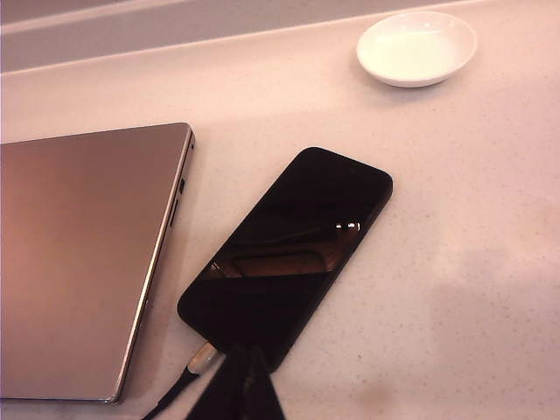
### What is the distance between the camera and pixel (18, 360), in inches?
9.7 in.

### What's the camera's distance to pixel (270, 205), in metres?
0.292 m.

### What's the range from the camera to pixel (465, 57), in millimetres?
339 mm.

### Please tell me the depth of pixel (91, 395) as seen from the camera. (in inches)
8.9 in.

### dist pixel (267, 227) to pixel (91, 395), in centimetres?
14.5 cm.

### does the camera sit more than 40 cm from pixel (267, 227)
No.

